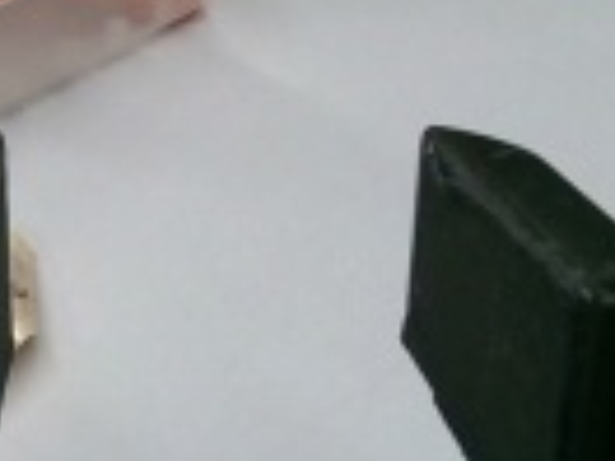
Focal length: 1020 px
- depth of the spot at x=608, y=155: 0.368 m
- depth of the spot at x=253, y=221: 0.337 m
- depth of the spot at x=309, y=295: 0.312 m
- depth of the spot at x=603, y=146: 0.371 m
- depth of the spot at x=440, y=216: 0.098 m
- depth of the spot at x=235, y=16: 0.438 m
